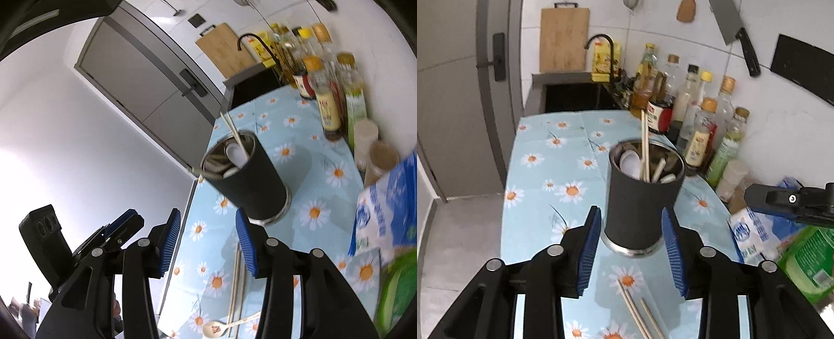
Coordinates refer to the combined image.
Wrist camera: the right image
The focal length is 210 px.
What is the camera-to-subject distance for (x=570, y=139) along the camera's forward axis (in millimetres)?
593

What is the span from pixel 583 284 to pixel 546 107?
82.9cm

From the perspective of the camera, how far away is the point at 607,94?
100.1 centimetres

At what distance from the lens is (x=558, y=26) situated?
0.867m

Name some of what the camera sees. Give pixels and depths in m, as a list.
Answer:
- daisy-print tablecloth [551,170]: 0.479 m
- white-blue bag [750,231]: 0.348 m
- black utensil holder [640,204]: 0.260 m
- cutting board [563,38]: 0.919 m

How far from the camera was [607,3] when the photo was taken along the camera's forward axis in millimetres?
871

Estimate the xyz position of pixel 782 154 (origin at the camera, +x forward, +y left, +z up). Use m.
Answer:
(0.346, -0.326, 0.028)

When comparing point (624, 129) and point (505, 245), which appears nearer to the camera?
point (505, 245)

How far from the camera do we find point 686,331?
231mm

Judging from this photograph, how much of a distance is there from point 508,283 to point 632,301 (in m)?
0.260

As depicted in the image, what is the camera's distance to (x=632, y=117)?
2.492 feet

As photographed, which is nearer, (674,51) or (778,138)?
(778,138)

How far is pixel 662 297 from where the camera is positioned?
279 mm

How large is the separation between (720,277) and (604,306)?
0.850ft

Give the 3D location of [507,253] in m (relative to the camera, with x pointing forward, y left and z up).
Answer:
(0.298, 0.204, -0.145)

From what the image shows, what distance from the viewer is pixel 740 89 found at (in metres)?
0.425

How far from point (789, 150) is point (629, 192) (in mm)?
340

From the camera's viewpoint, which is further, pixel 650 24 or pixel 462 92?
pixel 462 92
